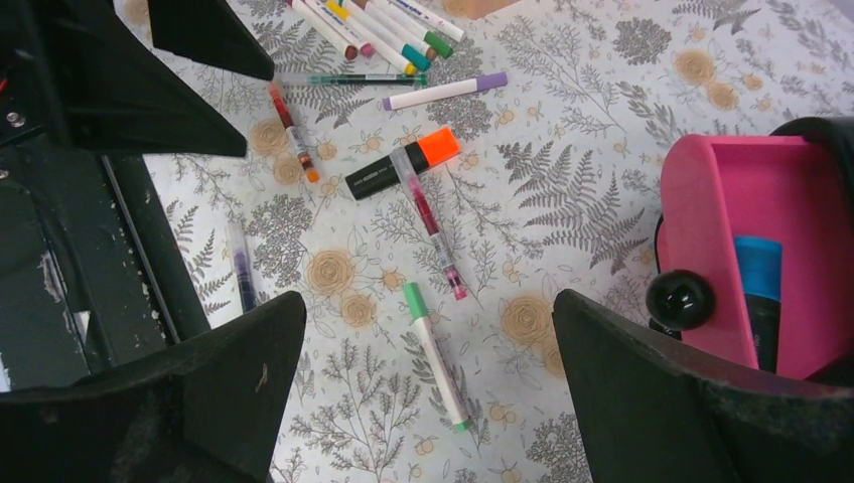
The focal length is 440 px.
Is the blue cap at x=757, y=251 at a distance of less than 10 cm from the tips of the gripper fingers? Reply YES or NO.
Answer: NO
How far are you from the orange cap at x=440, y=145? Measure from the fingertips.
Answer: 27 cm
